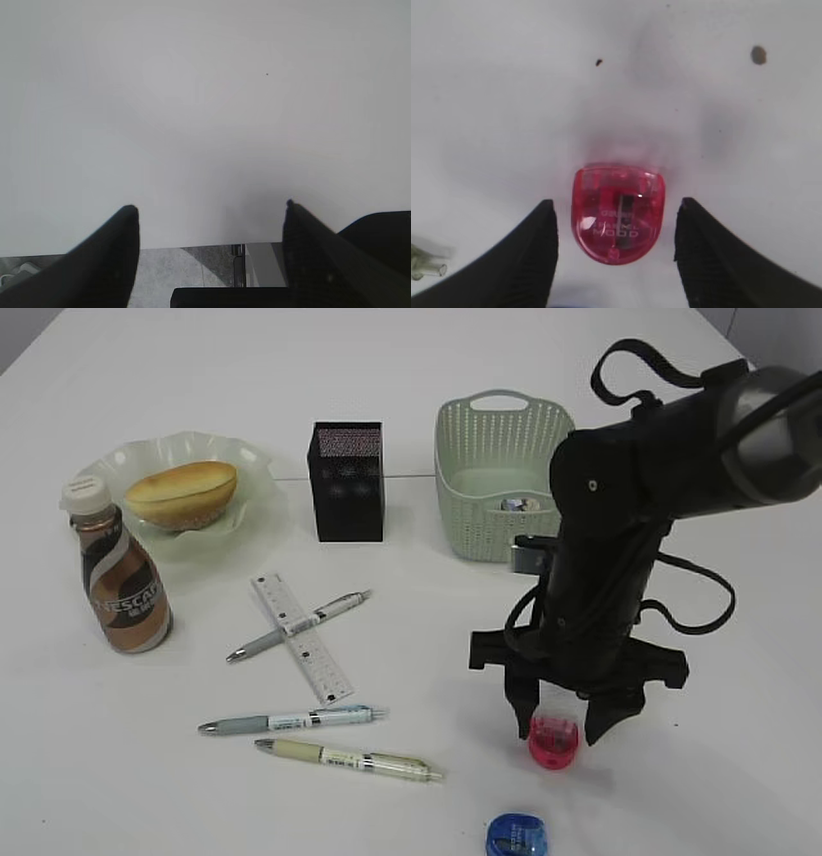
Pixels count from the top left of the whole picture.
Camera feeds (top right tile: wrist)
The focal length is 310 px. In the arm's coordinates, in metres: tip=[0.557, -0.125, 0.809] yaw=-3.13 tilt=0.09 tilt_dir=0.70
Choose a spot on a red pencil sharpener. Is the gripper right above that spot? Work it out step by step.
Red pencil sharpener: pixel (618, 213)
Spot straight below the gripper: (614, 207)
Gap right in the image ≈ 0.001 m
Gap up in the image ≈ -0.002 m
Image right, in the arm's axes = (cos(yaw), sin(yaw)) = (cos(-3.13), sin(-3.13)) = (-1.000, -0.012)
Image up, in the arm's axes = (-sin(yaw), cos(yaw)) = (0.012, -1.000)
Move = gap right × image right + gap up × image up = 0.001 × (-1.000, -0.012) + (-0.002) × (0.012, -1.000) = (-0.001, 0.002) m
Goal = tip + move = (0.557, -0.125) + (-0.001, 0.002) = (0.556, -0.123) m
Distance to move = √((-0.001)² + 0.002²) = 0.002 m
Lined up (within 0.02 m)? 0.002 < 0.02, so yes
